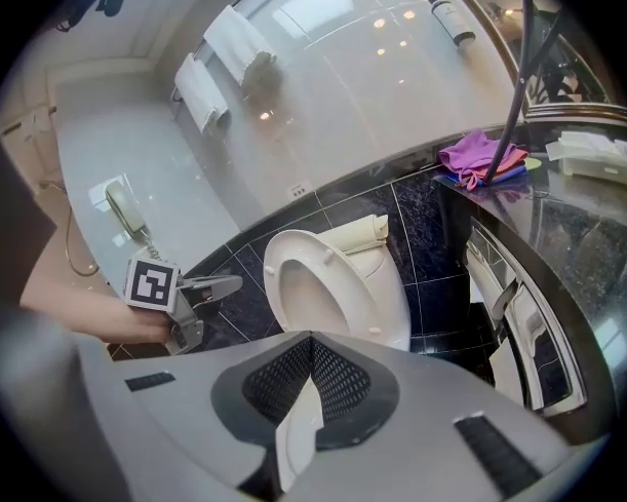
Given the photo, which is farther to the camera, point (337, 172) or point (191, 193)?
point (191, 193)

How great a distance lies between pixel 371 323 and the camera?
0.382 meters

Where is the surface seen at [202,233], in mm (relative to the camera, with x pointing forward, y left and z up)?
(582, 479, 77)

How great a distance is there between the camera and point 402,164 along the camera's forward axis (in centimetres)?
36.0

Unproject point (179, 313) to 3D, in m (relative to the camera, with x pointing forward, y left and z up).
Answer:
(0.163, 0.185, -0.086)

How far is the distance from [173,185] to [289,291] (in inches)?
26.00

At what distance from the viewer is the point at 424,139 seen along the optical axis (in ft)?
0.990

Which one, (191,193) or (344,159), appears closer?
(344,159)

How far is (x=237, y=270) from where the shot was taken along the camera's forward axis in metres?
0.690

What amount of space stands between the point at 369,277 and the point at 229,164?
67.1cm

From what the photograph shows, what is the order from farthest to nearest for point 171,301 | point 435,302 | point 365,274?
point 435,302, point 365,274, point 171,301

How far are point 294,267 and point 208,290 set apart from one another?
9.56 inches

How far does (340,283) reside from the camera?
1.114ft

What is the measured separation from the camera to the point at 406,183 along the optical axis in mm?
384

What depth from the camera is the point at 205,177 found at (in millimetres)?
624

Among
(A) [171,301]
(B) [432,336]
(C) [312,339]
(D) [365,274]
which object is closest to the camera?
(C) [312,339]

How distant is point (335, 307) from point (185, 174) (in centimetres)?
83.1

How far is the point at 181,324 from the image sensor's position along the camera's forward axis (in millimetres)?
164

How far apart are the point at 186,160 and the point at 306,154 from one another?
0.601 meters

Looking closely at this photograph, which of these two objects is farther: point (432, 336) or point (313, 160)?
point (432, 336)

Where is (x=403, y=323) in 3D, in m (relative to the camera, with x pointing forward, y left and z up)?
(0.456, -0.308, -0.247)

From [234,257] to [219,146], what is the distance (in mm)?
496

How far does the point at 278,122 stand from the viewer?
40.0 cm
